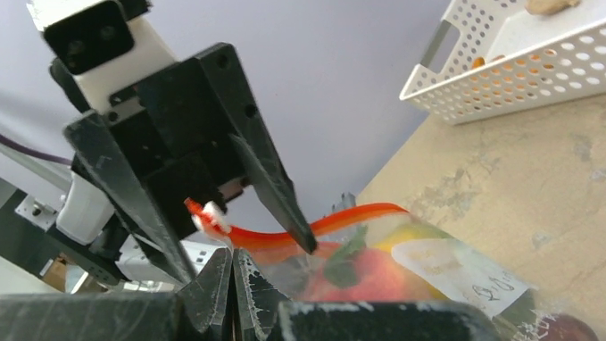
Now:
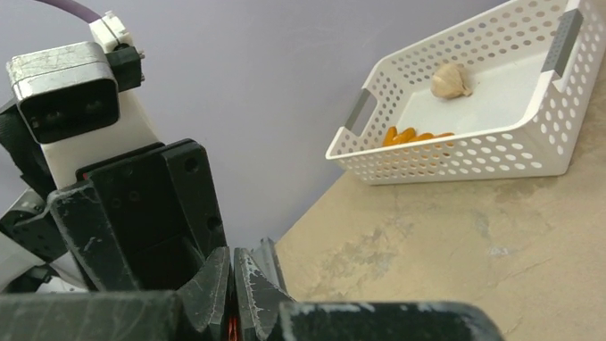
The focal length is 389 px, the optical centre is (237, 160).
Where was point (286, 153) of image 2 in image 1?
[361, 102]
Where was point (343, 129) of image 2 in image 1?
[418, 67]
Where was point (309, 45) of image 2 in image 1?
out of view
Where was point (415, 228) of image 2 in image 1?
[502, 162]
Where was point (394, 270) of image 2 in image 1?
[476, 208]
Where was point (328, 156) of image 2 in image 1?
[402, 97]
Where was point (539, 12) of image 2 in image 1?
out of view
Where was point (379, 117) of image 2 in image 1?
[463, 50]
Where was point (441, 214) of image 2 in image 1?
[533, 143]
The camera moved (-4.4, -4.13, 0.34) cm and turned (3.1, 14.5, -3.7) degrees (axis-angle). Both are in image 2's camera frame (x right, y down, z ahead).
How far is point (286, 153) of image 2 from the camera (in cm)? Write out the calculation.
In image 1: (361, 102)
Lens distortion: small
With the camera's turn undone = (361, 102) rotated by (-3.1, -14.5, 3.7) degrees = (261, 130)
Parallax in x = 261 - 286 = -25 px
Pixels from centre = 261 - 237 = 24 px
Depth = (focal length × move right - pixels from centre × move ahead) / parallax = (389 × (-4.4) - 24 × 0.34) / (-25) = (-1711.6 - 8.16) / (-25) = -1719.76 / (-25) = 68.8 cm
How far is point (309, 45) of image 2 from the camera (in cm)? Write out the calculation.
In image 1: out of view, so can't triangulate
Estimated depth ≈ 63.6 cm
